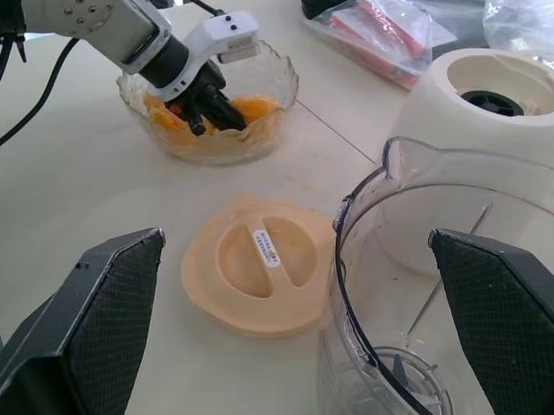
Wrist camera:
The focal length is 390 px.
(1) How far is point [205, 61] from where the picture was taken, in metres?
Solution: Point [205, 61] sits about 0.361 metres away.
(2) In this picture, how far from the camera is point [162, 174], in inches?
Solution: About 15.8 inches.
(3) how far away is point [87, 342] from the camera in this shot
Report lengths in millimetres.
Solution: That's 59 millimetres.
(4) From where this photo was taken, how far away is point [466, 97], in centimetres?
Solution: I'd estimate 28.8 centimetres.
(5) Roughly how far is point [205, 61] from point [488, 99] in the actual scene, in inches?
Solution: Around 9.4 inches, point to point.
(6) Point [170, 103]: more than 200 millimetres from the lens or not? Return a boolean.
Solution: true
